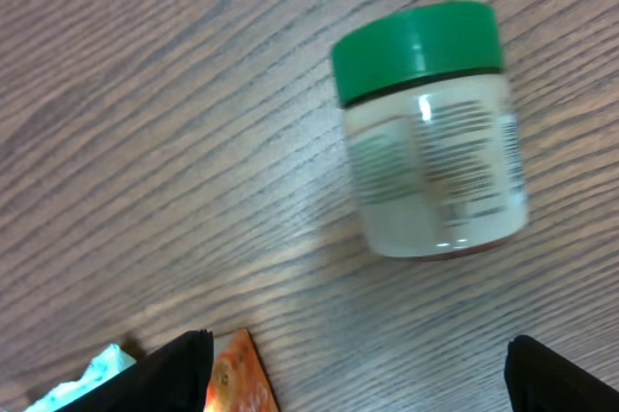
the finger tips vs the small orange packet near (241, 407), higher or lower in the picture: higher
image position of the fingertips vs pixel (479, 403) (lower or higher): higher
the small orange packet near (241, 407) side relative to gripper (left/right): left
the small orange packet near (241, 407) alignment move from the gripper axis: 5.7 centimeters left, 8.9 centimeters down
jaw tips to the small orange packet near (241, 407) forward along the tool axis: 5.5 centimeters
